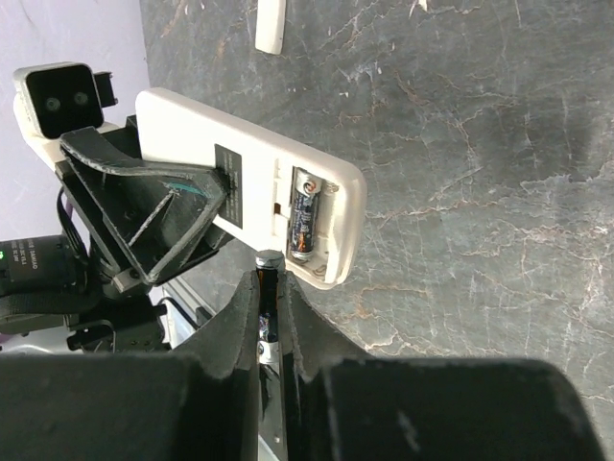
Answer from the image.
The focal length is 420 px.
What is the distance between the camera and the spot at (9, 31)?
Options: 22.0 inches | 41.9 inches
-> 22.0 inches
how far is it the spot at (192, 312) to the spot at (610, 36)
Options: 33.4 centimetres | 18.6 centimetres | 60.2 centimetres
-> 60.2 centimetres
